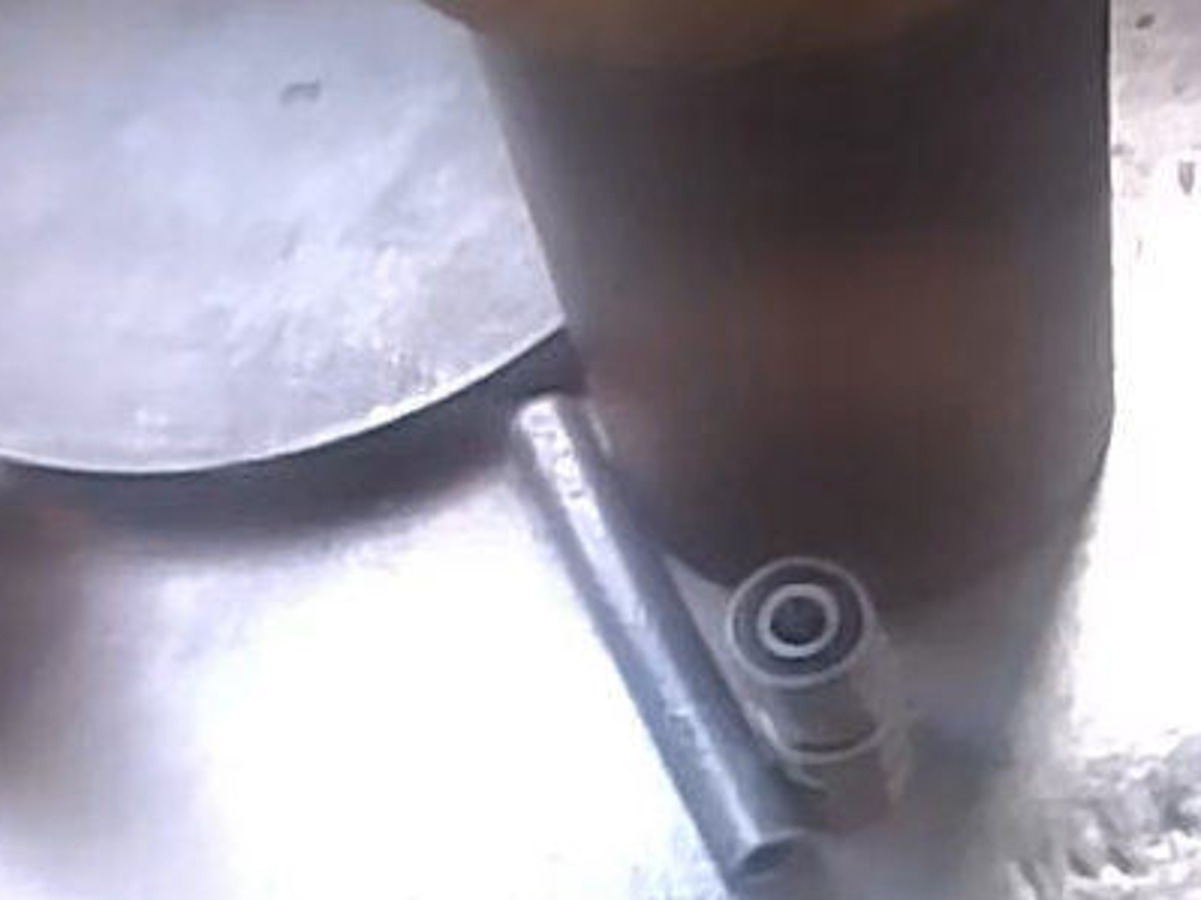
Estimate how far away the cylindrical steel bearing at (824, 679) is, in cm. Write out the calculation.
Edges: (768, 567), (878, 817)
Physical span ~ 6.0 cm
Apparent span = sqrt((878 - 768)**2 + (817 - 567)**2) = 273 px
Focal length ~ 1990 px
Distance from the camera = focal length * physical span / apparent span = 1990 * 6.0 / 273 = 43.7 cm
